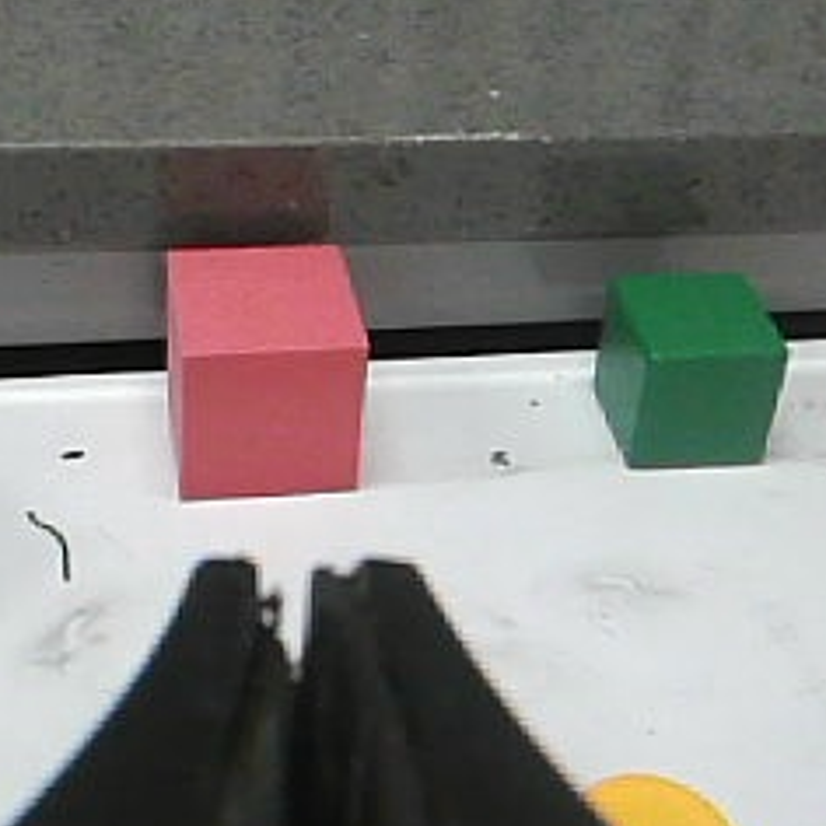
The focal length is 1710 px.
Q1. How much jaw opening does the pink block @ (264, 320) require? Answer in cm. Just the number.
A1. 6.2

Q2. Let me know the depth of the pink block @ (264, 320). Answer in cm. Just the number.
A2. 54.7

